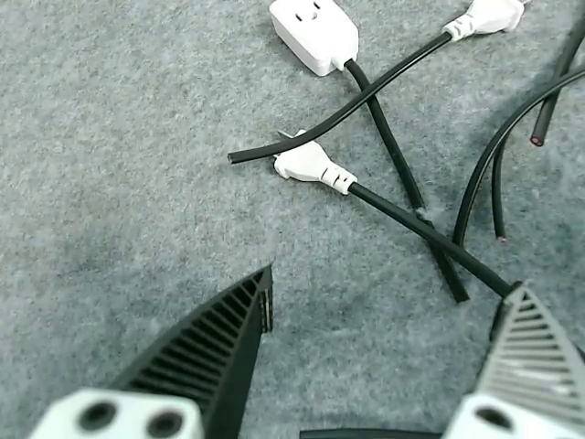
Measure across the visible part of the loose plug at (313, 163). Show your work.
True span: about 3.7 cm
Endpoints: (279, 154), (352, 174)
Span in the image = sqrt((352 - 279)^2 + (174 - 154)^2) = 76 px
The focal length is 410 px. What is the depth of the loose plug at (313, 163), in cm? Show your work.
Distance from the camera = focal length * true span / span in the image = 410 * 3.7 / 76 = 20.0 cm
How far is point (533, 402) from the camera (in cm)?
7.8
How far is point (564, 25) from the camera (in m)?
0.20
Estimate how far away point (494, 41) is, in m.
0.21
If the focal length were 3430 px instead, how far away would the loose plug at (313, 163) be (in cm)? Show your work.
Distance from the camera = focal length * true span / span in the image = 3430 * 3.7 / 76 = 167.0 cm
